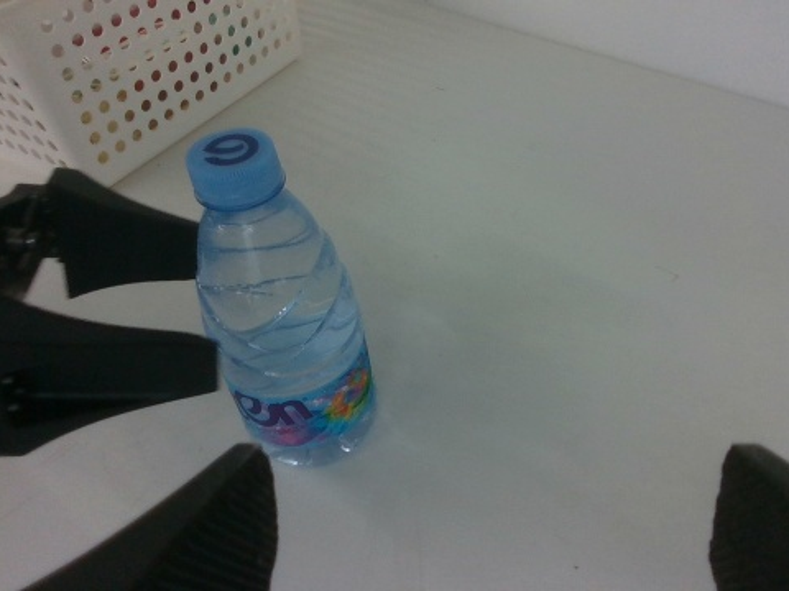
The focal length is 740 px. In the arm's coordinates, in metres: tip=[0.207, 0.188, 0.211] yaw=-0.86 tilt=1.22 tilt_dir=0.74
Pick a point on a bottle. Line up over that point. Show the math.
Bottle: pixel (280, 312)
Where the gripper would land: below the picture
Gap right in the picture ~ -0.082 m
Gap up in the picture ~ 0.146 m
Picture right, in the arm's axes = (cos(yaw), sin(yaw)) = (cos(-0.86), sin(-0.86)) = (0.652, -0.758)
Picture up, in the arm's axes = (-sin(yaw), cos(yaw)) = (0.758, 0.652)
Move = gap right * picture right + gap up * picture up = -0.082 * (0.652, -0.758) + 0.146 * (0.758, 0.652) = (0.057, 0.157) m
Goal = tip + move = (0.207, 0.188) + (0.057, 0.157) = (0.264, 0.345) m
Length of the move = sqrt(0.057**2 + 0.157**2) = 0.167 m
Lined up before the move (within 0.02 m)? 0.167 >= 0.02, so no
